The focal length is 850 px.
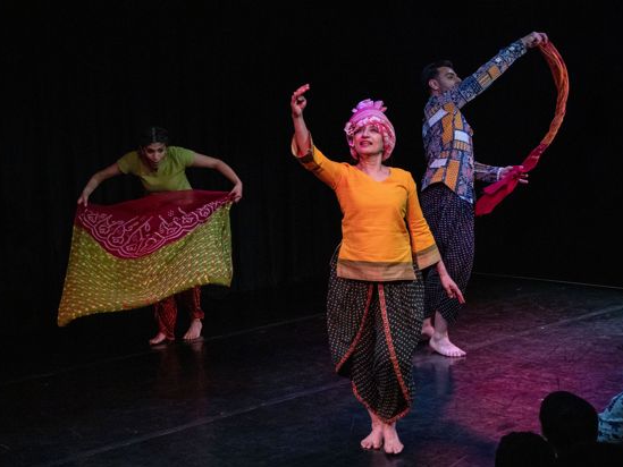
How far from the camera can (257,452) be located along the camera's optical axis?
334cm

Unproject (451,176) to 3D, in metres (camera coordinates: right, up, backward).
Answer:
(0.76, 0.31, -4.58)

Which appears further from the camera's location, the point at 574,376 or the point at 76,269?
the point at 76,269

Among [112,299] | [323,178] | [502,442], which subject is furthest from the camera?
[112,299]

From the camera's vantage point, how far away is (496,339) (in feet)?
16.5

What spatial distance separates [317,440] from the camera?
346 cm

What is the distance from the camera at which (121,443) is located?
3.52 meters

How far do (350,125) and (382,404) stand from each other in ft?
3.60

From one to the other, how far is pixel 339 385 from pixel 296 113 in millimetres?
1716

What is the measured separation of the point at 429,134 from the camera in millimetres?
4725

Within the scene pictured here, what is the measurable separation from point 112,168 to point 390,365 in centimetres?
262

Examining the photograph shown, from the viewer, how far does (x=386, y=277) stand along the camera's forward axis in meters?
3.22

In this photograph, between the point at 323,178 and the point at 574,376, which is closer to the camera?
the point at 323,178

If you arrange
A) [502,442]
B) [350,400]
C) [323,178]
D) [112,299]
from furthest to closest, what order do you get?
[112,299], [350,400], [323,178], [502,442]

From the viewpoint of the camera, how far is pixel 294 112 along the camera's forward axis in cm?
302

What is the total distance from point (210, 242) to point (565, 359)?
86.6 inches

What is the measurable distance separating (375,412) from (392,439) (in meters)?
0.12

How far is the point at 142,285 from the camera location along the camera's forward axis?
16.7 ft

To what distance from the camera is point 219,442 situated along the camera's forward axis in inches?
137

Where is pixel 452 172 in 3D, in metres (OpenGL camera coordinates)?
(0.76, 0.33, -4.58)

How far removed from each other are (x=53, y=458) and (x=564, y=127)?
194 inches

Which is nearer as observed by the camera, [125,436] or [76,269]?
[125,436]

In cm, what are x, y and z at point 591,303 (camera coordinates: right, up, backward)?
(200, -50, -602)
